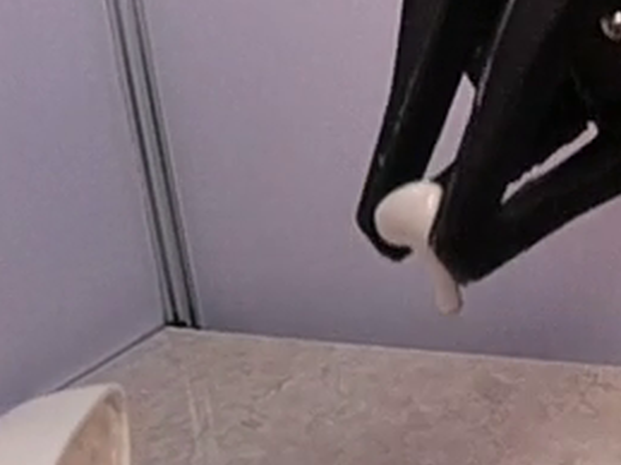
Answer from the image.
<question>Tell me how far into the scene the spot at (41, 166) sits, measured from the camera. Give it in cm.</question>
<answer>85.6</answer>
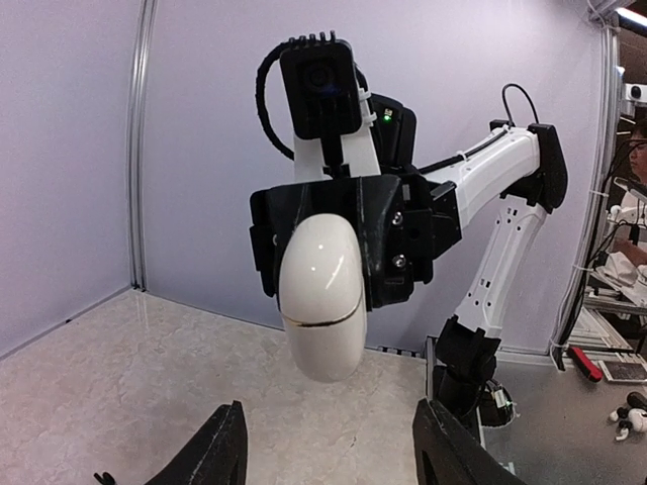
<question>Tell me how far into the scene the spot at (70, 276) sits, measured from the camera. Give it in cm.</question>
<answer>64.2</answer>
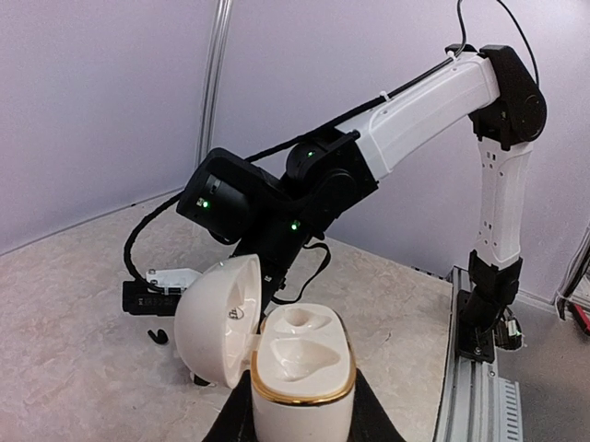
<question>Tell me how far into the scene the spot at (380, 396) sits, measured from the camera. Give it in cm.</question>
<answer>34.9</answer>
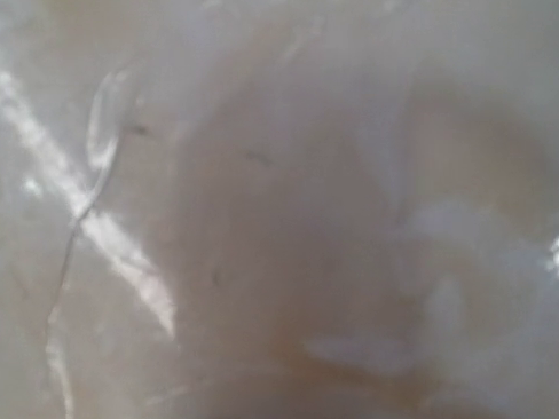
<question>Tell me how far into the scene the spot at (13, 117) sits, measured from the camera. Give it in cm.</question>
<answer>9.0</answer>
